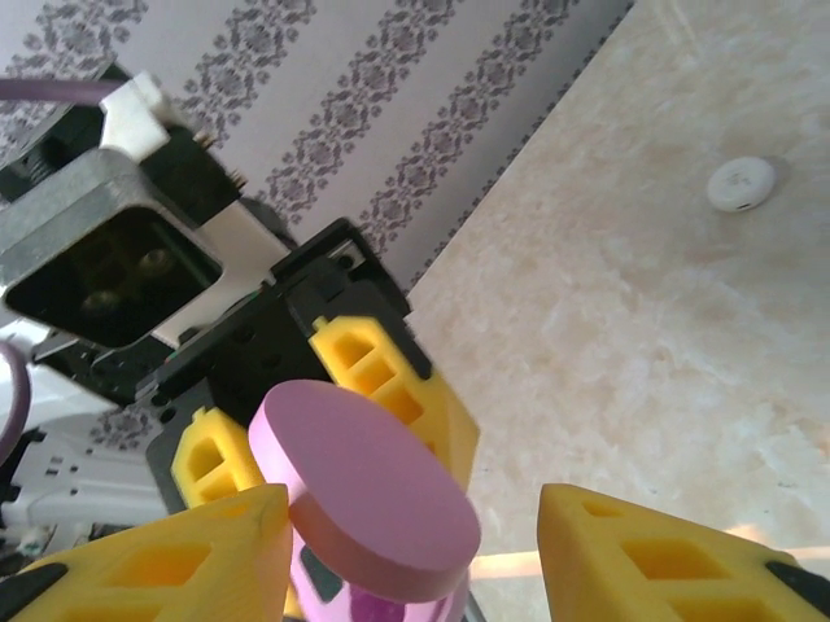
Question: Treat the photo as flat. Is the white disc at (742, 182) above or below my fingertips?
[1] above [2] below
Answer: [1]

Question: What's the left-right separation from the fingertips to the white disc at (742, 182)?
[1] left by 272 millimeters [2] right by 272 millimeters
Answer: [2]

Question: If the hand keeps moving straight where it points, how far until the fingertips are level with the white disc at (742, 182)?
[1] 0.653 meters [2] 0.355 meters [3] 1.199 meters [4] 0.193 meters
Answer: [2]

